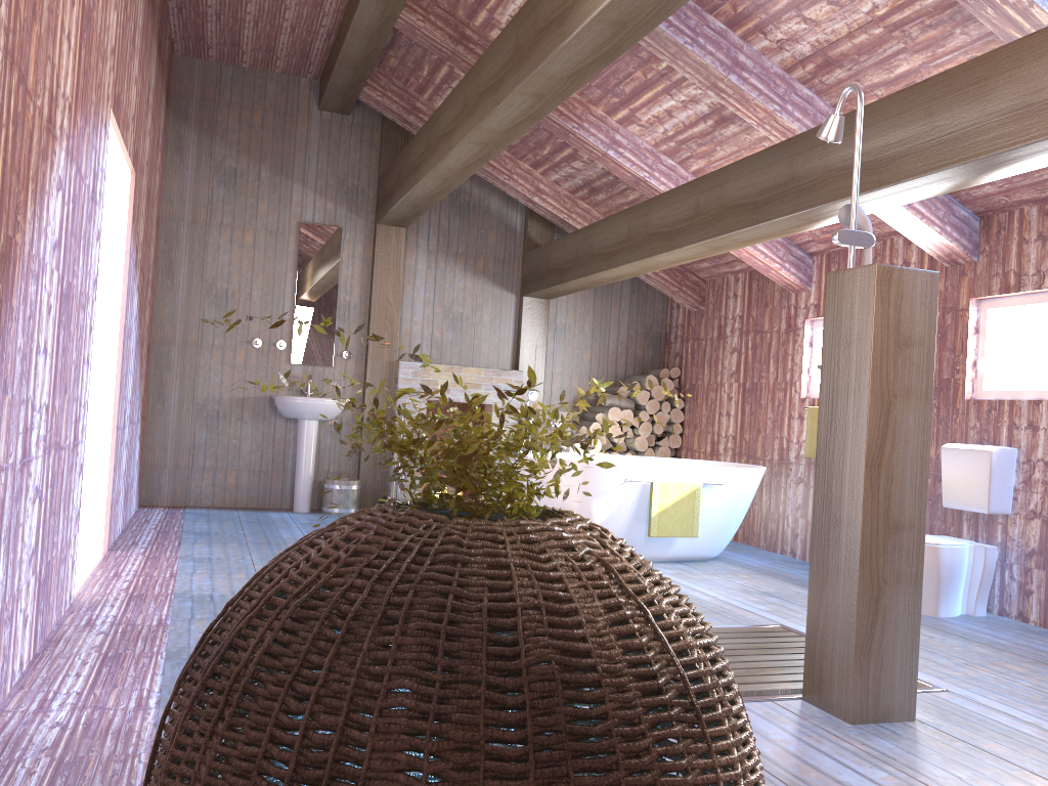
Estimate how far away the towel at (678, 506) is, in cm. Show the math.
Opposite edges: (674, 482), (674, 537)
Real size ≈ 34.6 cm
Apparent size = 537 - 482 = 55 px
Focal length ≈ 910 px
Depth = focal length * real size / apparent size = 910 * 34.6 / 55 = 572.5 cm
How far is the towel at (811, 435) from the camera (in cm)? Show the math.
Opposite edges: (813, 406), (809, 458)
Real size ≈ 35.9 cm
Apparent size = sqrt((813 - 809)^2 + (458 - 406)^2) = 52 px
Depth = focal length * real size / apparent size = 910 * 35.9 / 52 = 628.2 cm
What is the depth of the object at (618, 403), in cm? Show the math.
Opposite edges: (604, 403), (635, 406)
Real size ≈ 28.1 cm
Apparent size = sqrt((635 - 604)^2 + (406 - 403)^2) = 31 px
Depth = focal length * real size / apparent size = 910 * 28.1 / 31 = 824.9 cm
